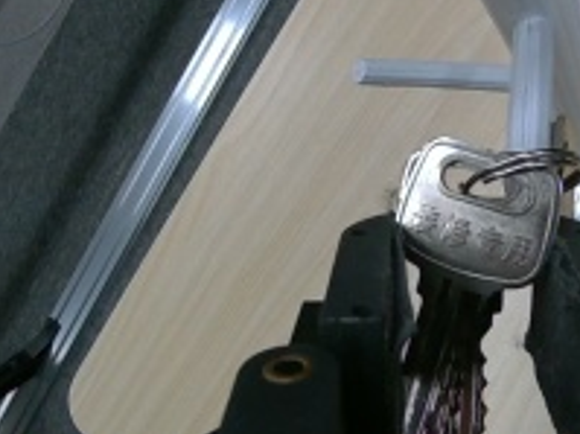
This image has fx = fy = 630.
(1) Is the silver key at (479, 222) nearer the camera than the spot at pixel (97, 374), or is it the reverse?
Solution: the silver key at (479, 222)
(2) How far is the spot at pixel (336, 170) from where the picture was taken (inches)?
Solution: 14.1in
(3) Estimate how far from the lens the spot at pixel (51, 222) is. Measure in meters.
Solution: 1.297m
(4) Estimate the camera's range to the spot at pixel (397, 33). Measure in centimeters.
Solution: 35.2cm
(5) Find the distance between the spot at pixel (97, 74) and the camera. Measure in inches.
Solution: 51.1in
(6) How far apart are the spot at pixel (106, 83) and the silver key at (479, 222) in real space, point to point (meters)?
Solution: 1.271m
